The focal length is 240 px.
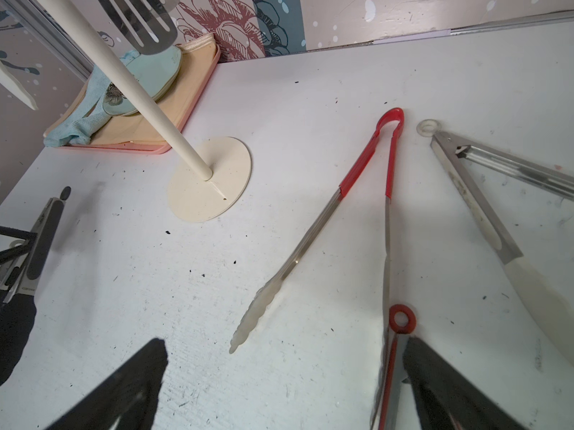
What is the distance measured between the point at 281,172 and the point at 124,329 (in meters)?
0.270

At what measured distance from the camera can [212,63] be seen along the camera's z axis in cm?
47.3

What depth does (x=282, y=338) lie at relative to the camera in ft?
0.788

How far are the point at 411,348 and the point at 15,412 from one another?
0.460 m

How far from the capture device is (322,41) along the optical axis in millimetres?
438

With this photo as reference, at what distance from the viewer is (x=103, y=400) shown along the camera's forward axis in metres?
0.066

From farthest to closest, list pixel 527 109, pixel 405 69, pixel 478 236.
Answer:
pixel 405 69
pixel 527 109
pixel 478 236

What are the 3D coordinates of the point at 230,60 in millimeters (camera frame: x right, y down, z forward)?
(-123, -314, 521)

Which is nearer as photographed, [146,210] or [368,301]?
[368,301]

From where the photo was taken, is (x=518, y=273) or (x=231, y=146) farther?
(x=231, y=146)

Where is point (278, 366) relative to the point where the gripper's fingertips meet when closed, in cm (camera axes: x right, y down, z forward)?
(-0.8, 8.4, 13.5)

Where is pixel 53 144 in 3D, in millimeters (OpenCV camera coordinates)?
(-508, -143, 514)

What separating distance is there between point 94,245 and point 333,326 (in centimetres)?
37.6

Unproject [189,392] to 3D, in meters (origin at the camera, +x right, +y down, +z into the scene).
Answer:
(-0.098, 0.167, 0.243)

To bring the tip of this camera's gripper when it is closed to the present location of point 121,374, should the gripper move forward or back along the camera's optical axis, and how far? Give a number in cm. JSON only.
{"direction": "back", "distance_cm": 2.2}

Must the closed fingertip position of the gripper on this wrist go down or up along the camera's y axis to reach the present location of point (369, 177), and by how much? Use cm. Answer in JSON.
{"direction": "up", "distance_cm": 9.1}

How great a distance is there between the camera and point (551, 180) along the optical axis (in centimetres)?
21.5

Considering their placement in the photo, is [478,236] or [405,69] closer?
[478,236]

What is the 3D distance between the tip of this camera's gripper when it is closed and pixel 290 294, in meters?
0.162

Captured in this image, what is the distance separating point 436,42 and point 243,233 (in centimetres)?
36.8

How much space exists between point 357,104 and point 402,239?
19.1cm

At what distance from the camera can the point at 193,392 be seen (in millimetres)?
243

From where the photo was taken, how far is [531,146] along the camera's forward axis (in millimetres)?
246

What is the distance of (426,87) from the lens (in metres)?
0.316

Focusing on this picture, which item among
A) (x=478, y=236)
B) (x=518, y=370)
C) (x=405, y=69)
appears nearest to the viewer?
(x=518, y=370)

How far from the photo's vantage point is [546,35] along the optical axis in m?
0.297

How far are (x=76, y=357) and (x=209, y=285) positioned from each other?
19.1 cm
